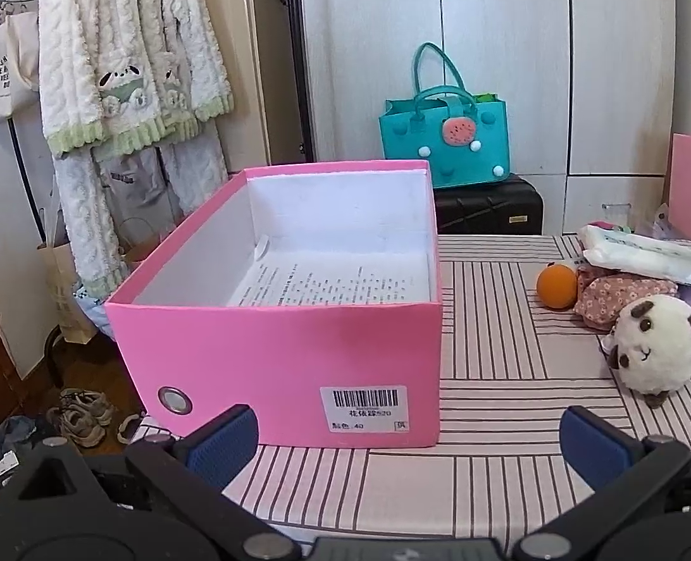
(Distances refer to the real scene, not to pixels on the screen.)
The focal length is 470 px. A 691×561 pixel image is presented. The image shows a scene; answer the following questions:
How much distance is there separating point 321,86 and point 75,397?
115.1 cm

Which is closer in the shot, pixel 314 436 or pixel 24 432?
pixel 314 436

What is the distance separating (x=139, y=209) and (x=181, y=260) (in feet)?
4.15

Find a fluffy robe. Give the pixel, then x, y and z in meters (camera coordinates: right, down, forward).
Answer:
(123,49), at (-0.503, -0.506, 0.870)

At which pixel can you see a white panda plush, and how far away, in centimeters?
[658, 350], 25.9 centimeters

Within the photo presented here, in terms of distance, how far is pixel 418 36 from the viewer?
42.42 inches

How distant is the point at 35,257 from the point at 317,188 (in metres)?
1.31

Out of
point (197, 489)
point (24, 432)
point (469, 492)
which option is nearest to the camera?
point (197, 489)

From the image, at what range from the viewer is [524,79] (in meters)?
1.10

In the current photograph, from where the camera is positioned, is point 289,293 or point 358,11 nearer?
point 289,293

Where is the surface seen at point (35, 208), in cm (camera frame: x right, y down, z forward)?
(-105.0, -24.7, 132.2)

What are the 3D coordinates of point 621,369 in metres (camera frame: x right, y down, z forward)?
(0.192, 0.062, 0.287)

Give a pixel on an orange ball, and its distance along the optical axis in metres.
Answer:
(557,286), 0.390 metres

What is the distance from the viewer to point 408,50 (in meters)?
1.10

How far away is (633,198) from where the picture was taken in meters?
1.22

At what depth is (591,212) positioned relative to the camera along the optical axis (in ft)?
4.13

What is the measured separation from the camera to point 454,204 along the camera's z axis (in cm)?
105.5

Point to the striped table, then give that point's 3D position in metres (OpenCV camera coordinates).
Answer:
(497, 479), at (0.088, 0.119, 0.253)

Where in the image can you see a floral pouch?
(623, 293)

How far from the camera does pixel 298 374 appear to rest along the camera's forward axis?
10.35 inches

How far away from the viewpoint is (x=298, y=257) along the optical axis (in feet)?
1.75

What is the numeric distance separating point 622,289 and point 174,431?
36.2 cm

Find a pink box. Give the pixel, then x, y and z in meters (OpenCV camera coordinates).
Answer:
[275,340], at (-0.038, 0.032, 0.253)
